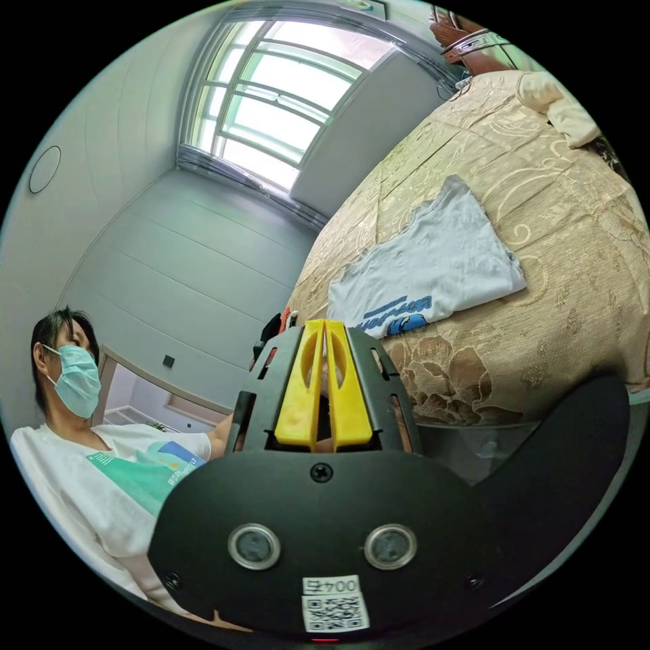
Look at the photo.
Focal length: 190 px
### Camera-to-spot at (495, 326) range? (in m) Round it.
~0.3 m

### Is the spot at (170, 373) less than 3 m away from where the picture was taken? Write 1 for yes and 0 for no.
1

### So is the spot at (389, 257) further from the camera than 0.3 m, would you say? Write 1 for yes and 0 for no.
1

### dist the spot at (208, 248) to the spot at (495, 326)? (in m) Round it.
~3.3 m

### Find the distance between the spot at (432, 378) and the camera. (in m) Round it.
~0.4 m

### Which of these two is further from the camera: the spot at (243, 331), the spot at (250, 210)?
the spot at (250, 210)

